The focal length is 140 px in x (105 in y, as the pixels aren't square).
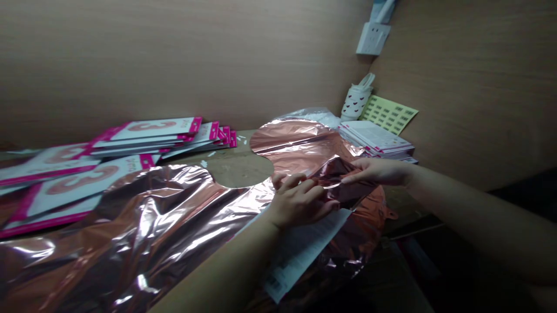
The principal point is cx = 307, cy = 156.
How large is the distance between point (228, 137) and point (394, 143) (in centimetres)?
56.0

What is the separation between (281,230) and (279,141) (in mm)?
366

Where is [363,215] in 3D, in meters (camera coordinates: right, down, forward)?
(0.128, 0.180, 0.321)

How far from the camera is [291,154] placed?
1.540ft

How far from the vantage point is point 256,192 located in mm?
338

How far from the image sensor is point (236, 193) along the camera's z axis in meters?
0.328

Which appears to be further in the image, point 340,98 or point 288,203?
point 340,98

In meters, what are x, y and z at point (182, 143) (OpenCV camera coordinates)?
(-0.359, -0.048, 0.400)

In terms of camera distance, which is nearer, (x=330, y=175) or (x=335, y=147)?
(x=330, y=175)

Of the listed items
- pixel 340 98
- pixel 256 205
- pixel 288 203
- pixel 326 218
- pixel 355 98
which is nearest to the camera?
pixel 288 203

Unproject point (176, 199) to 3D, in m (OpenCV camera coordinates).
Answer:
(-0.280, 0.121, 0.299)

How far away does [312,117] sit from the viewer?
0.573 meters

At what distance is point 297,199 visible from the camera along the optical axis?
0.212 m

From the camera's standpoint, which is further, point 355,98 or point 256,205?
point 355,98

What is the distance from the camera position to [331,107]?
0.631m

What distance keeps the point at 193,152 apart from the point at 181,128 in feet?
0.334

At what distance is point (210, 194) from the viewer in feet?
1.049

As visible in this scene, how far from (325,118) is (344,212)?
18.22 inches

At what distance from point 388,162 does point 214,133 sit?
496 millimetres

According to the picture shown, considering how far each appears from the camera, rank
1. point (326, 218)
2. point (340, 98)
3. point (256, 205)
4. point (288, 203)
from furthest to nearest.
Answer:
point (340, 98) > point (256, 205) > point (326, 218) > point (288, 203)

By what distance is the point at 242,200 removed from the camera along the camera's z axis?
1.034ft

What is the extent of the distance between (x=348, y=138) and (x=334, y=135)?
0.056 metres

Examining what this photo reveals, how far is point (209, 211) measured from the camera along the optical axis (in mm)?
290
